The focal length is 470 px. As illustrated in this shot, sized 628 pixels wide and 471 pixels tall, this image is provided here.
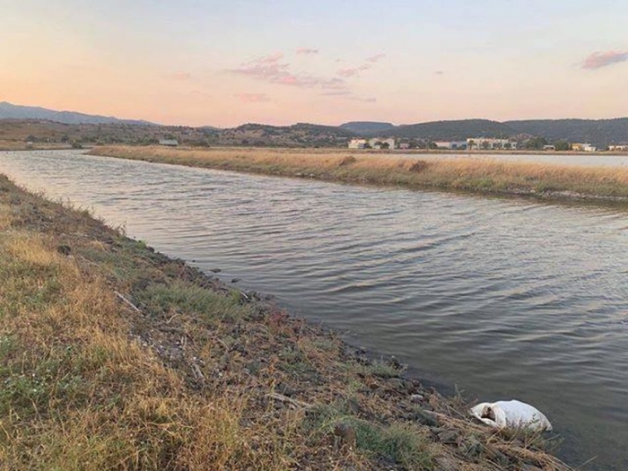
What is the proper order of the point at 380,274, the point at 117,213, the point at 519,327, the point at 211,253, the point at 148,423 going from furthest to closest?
the point at 117,213 → the point at 211,253 → the point at 380,274 → the point at 519,327 → the point at 148,423

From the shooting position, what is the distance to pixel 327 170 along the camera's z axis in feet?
161

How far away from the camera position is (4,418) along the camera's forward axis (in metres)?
3.97

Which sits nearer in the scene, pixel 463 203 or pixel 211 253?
pixel 211 253

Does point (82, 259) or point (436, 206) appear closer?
point (82, 259)

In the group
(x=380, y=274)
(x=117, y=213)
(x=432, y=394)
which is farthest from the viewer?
(x=117, y=213)

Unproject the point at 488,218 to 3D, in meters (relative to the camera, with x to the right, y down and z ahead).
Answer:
(8.70, -0.85, 23.44)

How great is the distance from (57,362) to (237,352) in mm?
2358

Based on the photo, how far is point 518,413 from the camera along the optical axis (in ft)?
20.0

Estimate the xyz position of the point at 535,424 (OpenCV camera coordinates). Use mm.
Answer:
(2791, 2389, 5934)

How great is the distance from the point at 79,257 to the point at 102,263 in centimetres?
55

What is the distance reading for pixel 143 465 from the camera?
3.58 metres

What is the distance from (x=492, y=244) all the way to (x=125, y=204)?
21642 millimetres

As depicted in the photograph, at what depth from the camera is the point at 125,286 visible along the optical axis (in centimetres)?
866

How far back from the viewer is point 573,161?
56281mm

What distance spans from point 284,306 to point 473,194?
2680 centimetres

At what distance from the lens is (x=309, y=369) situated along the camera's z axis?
21.9ft

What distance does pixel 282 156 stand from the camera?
193 feet

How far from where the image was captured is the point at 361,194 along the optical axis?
3425cm

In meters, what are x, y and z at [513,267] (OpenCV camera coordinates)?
(6.04, 0.98, 14.22)

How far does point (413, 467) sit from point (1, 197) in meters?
20.2

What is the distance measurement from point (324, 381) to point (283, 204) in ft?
76.2
